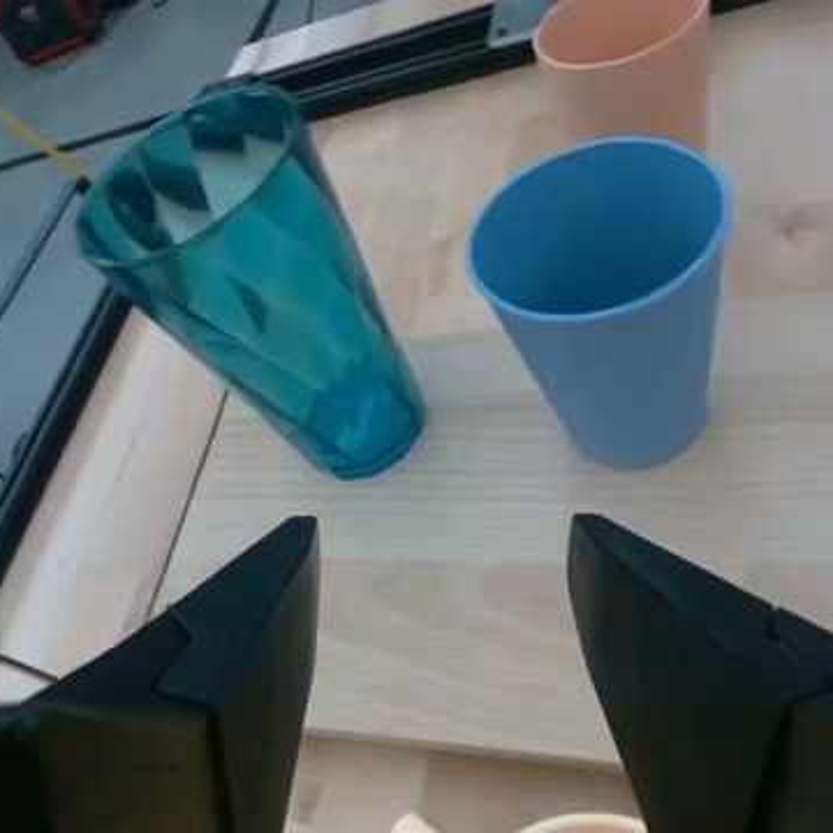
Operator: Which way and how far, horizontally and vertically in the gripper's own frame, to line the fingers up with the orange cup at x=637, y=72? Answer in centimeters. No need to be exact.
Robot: right by 10 centimeters, up by 9 centimeters
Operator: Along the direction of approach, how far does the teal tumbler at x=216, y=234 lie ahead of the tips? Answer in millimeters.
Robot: 136 millimeters
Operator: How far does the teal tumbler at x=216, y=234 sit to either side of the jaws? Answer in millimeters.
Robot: left by 60 millimeters
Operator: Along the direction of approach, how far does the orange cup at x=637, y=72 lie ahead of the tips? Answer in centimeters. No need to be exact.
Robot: 26 centimeters
